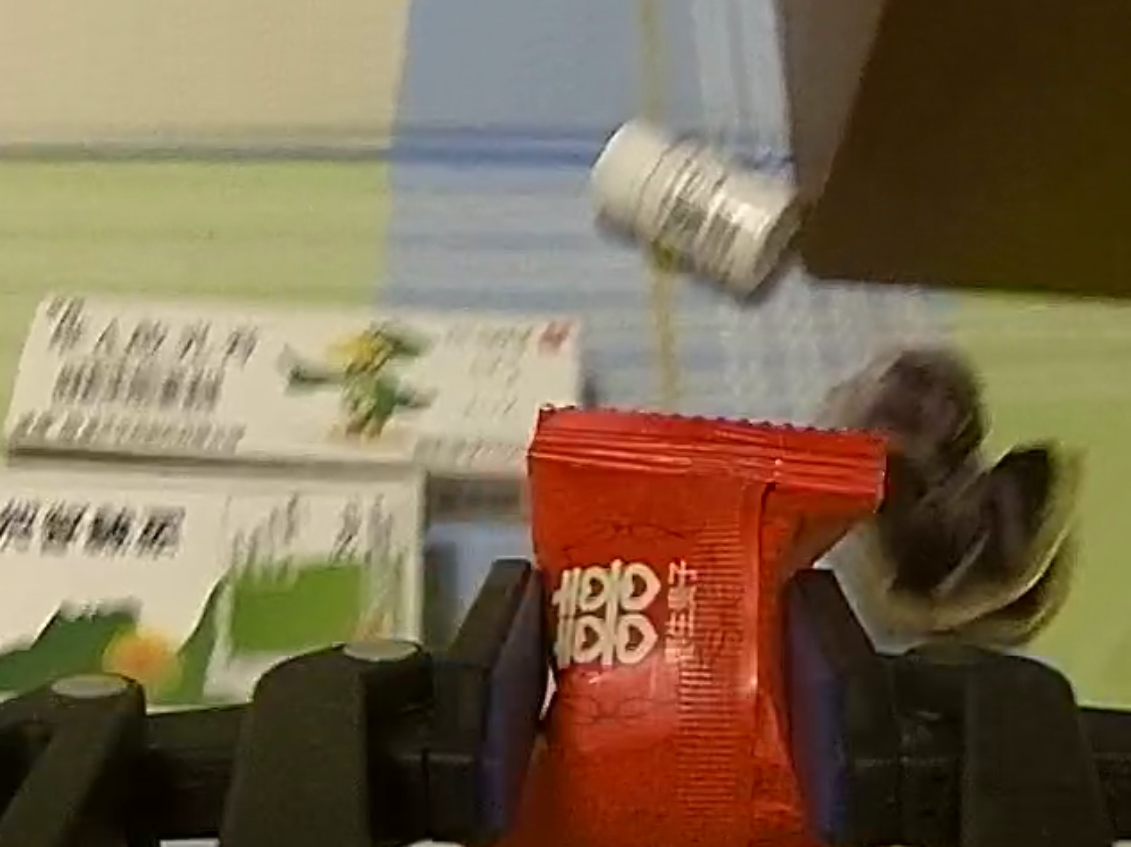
Does the right side of the frame lie nearer to the dark scrunchie than the left side does?
1) no
2) yes
2
If you removed whichever of the dark scrunchie or the red candy packet at x=679, y=626 is further right in the image, which would remain?
1) the red candy packet
2) the dark scrunchie
1
If the red candy packet at x=679, y=626 were moved to exactly where the small white bottle at x=697, y=209 is, would it look smaller in the photo?
1) no
2) yes
2
